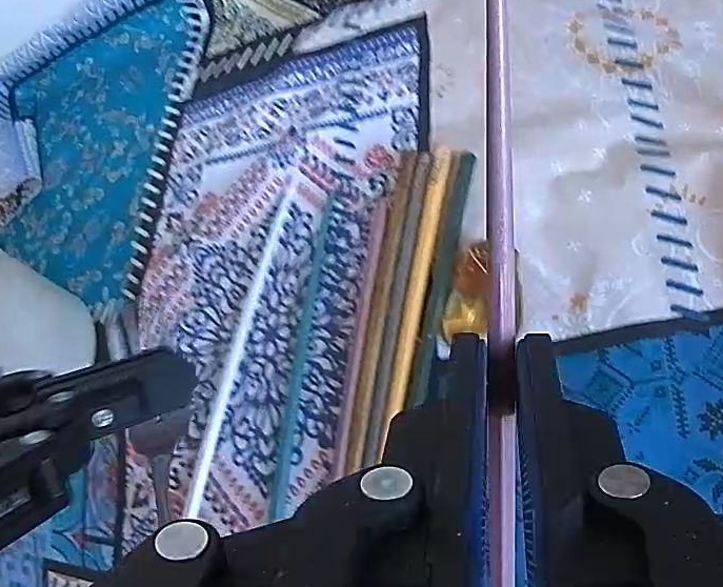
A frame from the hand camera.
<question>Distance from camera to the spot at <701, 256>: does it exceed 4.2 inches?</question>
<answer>yes</answer>
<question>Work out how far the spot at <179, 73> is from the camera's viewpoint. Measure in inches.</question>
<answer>approximately 16.6 inches</answer>
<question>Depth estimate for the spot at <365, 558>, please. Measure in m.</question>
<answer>approximately 0.073 metres</answer>
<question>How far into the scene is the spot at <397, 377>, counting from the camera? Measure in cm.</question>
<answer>approximately 25.7 centimetres</answer>
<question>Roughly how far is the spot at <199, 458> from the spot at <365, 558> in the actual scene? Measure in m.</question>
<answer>approximately 0.240 metres</answer>
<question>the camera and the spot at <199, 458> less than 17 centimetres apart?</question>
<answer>no</answer>
